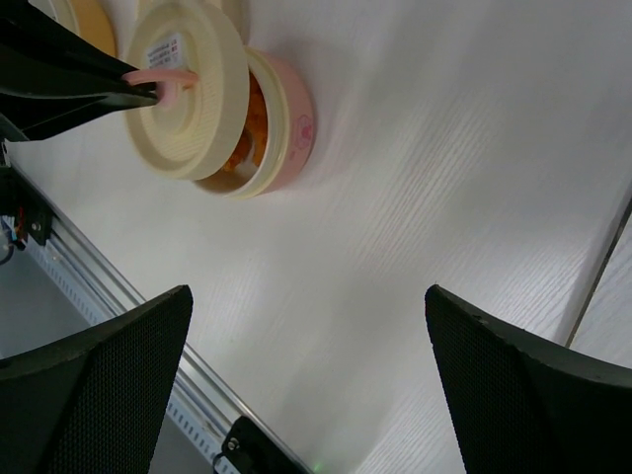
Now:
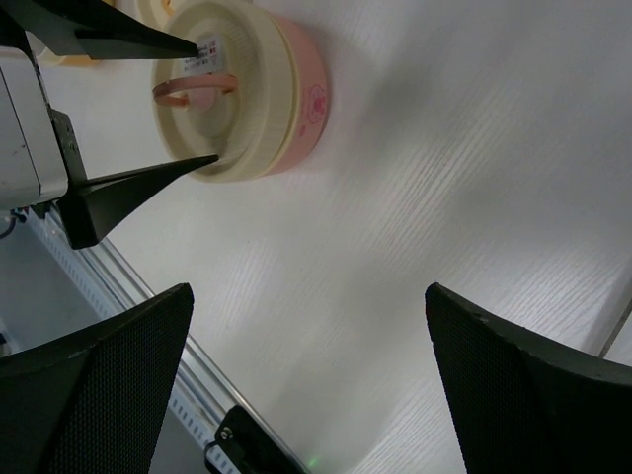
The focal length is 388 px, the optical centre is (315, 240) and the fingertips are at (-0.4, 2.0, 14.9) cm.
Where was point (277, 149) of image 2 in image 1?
[272, 173]
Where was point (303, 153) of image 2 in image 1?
[294, 174]
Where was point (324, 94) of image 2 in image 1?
[310, 122]
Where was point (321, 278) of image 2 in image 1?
[320, 290]
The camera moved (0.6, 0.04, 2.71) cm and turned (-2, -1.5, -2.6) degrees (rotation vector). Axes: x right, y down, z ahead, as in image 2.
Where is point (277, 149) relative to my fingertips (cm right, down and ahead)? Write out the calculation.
Same point in image 1: (272, 173)
Lens distortion: small
Corrected for the turn = (272, 173) rotated by (2, 1.5, 2.6) degrees = (285, 157)
Disparity in x = 285 − 277 = 8 px, too small to triangulate
Depth ≈ 24.7 cm
Right of the camera = (x − centre x) × depth ÷ focal length = (277 − 315) × 24.7 ÷ 388 = -2.4 cm
Down from the camera = (y − centre y) × depth ÷ focal length = (149 − 240) × 24.7 ÷ 388 = -5.8 cm
From the fingertips = (right, down, depth) − fingertips = (-2.4, -5.8, 24.7) − (-0.4, 2.0, 14.9) = (-2.0, -7.8, 9.8) cm
Between the fingers? no
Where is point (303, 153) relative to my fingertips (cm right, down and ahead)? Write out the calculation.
Same point in image 1: (294, 174)
Lens distortion: small
Corrected for the turn = (294, 174) rotated by (2, 1.5, 2.6) degrees = (307, 159)
Disparity in y = 159 − 153 = 6 px, too small to triangulate
Depth ≈ 27.7 cm
Right of the camera = (x − centre x) × depth ÷ focal length = (303 − 315) × 27.7 ÷ 388 = -0.9 cm
Down from the camera = (y − centre y) × depth ÷ focal length = (153 − 240) × 27.7 ÷ 388 = -6.2 cm
From the fingertips = (right, down, depth) − fingertips = (-0.9, -6.2, 27.7) − (-0.4, 2.0, 14.9) = (-0.5, -8.2, 12.8) cm
Between the fingers? no
